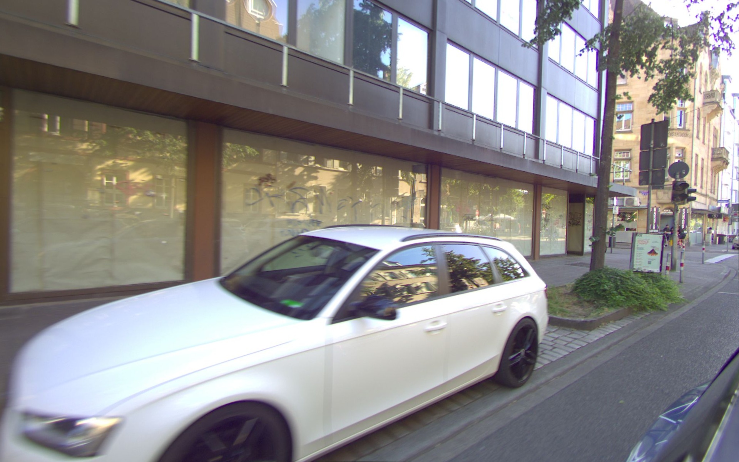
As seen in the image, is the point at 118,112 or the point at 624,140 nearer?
the point at 118,112

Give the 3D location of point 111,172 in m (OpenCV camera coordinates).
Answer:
(-3.77, -0.78, 5.68)

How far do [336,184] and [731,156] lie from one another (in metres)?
47.1

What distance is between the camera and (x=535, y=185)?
14.1 meters

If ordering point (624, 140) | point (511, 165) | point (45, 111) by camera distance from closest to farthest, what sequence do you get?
point (45, 111), point (511, 165), point (624, 140)

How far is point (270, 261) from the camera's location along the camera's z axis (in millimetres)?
3626

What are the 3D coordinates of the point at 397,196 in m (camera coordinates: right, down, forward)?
(0.82, -0.71, 9.54)

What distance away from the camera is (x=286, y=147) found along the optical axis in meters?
7.52

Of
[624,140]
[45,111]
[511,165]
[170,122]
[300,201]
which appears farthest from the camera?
[624,140]

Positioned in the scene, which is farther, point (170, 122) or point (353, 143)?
point (353, 143)

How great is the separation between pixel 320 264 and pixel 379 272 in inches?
34.6

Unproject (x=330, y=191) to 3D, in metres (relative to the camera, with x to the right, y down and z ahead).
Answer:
(-0.74, -0.73, 8.23)

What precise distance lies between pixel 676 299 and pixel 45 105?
34.5ft

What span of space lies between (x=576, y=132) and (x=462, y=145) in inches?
520

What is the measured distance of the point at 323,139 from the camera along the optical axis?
314 inches

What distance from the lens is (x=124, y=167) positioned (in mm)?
5785

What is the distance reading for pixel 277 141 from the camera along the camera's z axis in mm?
7397

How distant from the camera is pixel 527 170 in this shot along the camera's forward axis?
11385 mm

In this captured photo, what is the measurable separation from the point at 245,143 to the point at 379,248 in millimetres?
5125

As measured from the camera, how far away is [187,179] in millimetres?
6317

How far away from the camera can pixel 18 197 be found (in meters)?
5.03

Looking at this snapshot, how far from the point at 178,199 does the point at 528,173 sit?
33.1ft
